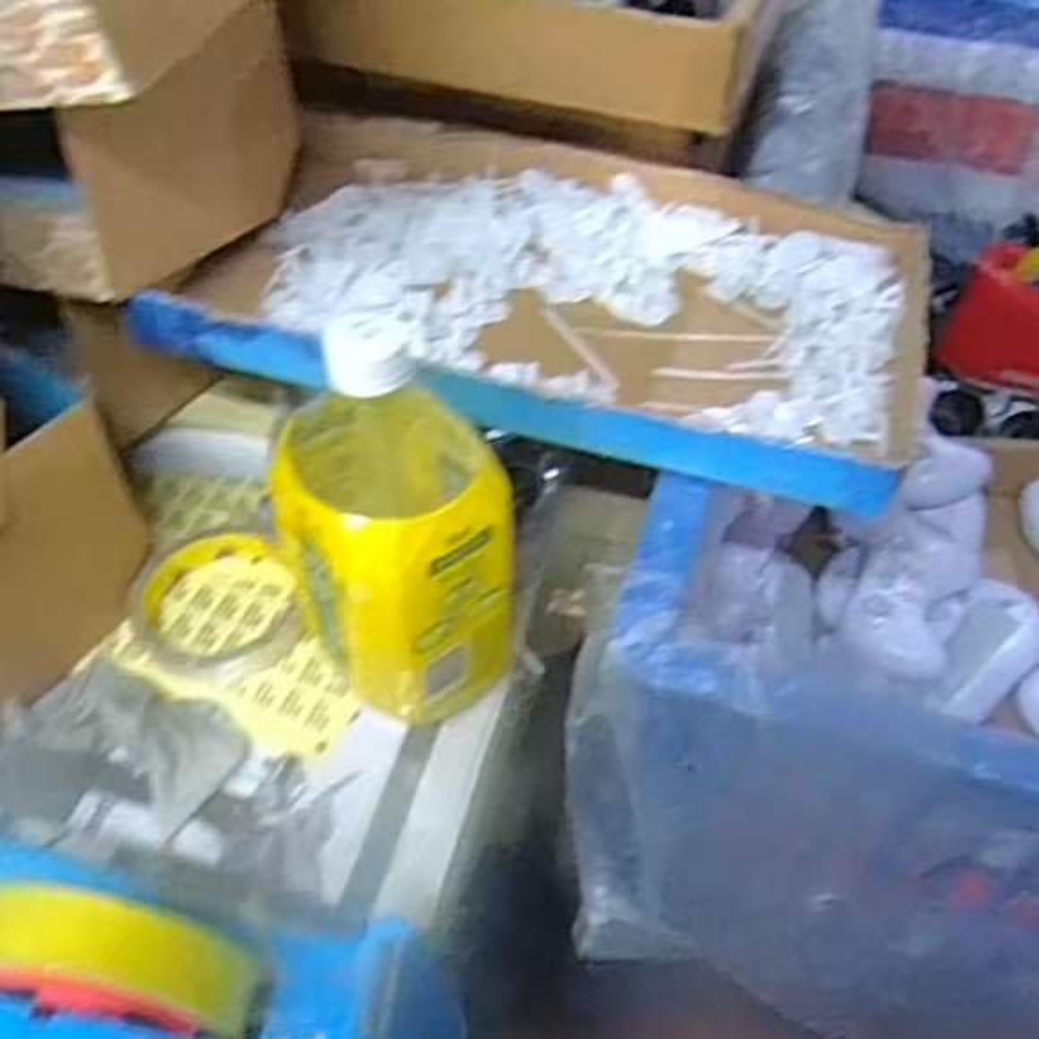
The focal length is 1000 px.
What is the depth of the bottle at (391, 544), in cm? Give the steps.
Opposite edges: (328, 325), (464, 709)
Physical size ≈ 17.6 cm
Size in the image = √((464 − 328)² + (709 − 325)²) = 407 px
Depth = focal length × physical size / size in the image = 1000 × 17.6 / 407 = 43.2 cm
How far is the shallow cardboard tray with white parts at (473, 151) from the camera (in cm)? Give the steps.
Opposite edges: (178, 287), (915, 455)
Physical size ≈ 39.1 cm
Size in the image = √((915 − 178)² + (455 − 287)²) = 756 px
Depth = focal length × physical size / size in the image = 1000 × 39.1 / 756 = 51.7 cm
